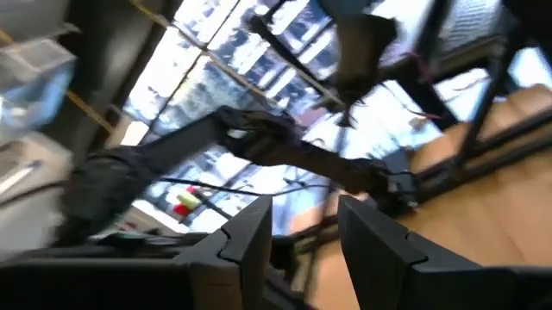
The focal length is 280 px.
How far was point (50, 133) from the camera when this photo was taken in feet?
12.111

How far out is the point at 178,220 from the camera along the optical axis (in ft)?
9.604

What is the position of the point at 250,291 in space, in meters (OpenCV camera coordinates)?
(-0.007, 0.032, 0.067)

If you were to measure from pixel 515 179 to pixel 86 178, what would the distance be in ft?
2.059

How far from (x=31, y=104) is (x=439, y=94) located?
13.389 feet

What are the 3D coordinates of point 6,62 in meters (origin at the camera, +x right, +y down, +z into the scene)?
(-2.788, -0.978, 2.835)

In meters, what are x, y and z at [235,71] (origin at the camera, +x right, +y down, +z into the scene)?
(-0.570, -1.133, 3.636)

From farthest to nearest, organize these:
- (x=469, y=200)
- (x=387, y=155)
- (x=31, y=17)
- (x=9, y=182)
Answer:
1. (x=9, y=182)
2. (x=31, y=17)
3. (x=387, y=155)
4. (x=469, y=200)

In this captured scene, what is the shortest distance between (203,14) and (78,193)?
3.576 meters

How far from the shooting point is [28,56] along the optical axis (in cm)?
292.3

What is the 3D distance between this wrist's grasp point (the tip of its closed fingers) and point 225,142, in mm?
305

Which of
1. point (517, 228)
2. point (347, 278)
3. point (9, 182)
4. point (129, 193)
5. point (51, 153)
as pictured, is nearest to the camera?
point (129, 193)

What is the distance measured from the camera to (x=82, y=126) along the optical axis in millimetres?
3690

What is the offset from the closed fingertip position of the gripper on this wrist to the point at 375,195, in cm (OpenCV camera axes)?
(21.0, 6.6, 52.5)

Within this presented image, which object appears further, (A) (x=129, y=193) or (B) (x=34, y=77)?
(B) (x=34, y=77)

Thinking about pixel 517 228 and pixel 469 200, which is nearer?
pixel 517 228

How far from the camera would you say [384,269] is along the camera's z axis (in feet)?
0.226

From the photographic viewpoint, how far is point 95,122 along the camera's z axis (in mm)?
3684

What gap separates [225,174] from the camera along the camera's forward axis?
2822 mm

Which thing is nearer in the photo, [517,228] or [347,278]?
[517,228]

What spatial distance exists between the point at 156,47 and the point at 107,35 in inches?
20.67

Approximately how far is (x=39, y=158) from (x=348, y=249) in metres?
4.409

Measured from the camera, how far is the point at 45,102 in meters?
3.222

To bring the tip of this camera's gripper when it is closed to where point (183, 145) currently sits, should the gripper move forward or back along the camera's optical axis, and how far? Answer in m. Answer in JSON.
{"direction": "forward", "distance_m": 0.212}

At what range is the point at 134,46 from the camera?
10.659 ft

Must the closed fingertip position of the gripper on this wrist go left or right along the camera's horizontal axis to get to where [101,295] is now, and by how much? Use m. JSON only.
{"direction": "left", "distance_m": 0.033}

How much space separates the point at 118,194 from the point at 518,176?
611 mm
